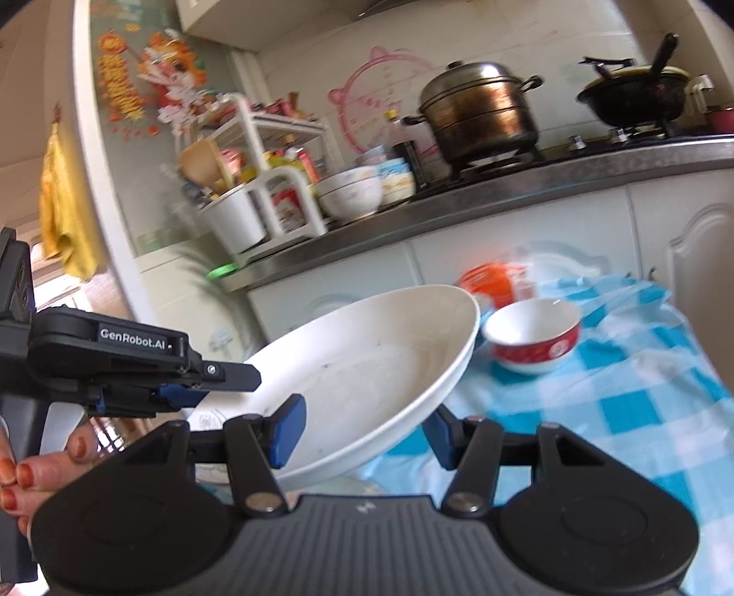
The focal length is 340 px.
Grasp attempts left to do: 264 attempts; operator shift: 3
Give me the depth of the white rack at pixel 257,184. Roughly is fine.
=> 62 cm.
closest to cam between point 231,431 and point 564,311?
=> Point 231,431.
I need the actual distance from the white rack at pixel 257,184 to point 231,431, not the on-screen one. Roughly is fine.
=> 64 cm.
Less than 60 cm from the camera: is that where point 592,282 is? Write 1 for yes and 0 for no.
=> 1
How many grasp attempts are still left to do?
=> There are 264 grasp attempts left to do.
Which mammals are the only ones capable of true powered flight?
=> Bats
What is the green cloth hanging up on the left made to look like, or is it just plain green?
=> The hanging cloth is yellow, not green.
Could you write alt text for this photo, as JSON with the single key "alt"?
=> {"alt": "A black gripper holds a white dish above a checked tablecloth in a kitchen, with cookware on the counter behind."}
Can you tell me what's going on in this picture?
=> A hand-held gripper is holding a white dish over a table with a blue-and-white checked cloth, in a kitchen with pots on the stove behind it.
